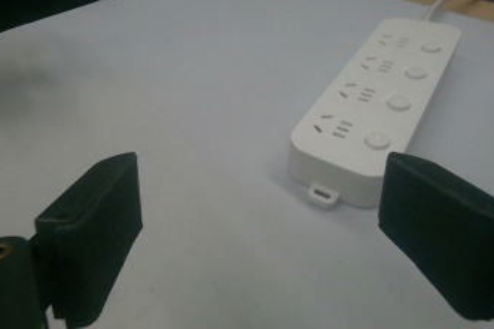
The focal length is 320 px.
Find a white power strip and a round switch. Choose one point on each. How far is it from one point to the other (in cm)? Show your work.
White power strip: pixel (359, 124), depth ≈ 21.0 cm
Round switch: pixel (377, 139), depth ≈ 19.7 cm
Difference across the image ≈ 1.2 cm
Depth difference = 21.0 − 19.7 = 1.3 cm
Straight-line distance = √(difference across the image² + depth difference²) = √(1.2² + 1.3²) = 1.8 cm
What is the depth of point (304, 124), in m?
0.217
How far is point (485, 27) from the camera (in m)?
0.334
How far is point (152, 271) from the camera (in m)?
0.189
